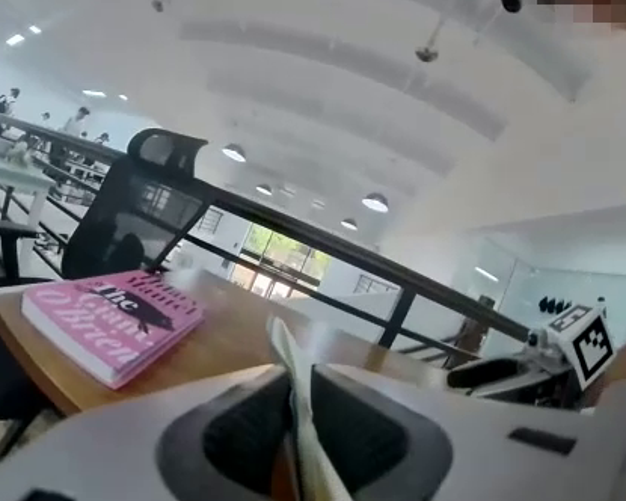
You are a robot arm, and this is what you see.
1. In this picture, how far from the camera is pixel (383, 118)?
3.56 m
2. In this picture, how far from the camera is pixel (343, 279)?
7.72 m
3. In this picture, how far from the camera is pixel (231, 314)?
0.47 m
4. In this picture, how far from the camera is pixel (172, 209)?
0.64 m
